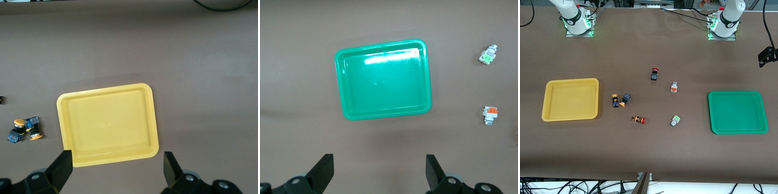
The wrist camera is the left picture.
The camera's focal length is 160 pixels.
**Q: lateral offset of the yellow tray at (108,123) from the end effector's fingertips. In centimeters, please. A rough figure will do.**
Left 6 centimeters

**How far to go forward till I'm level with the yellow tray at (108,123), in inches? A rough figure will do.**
Approximately 16 inches

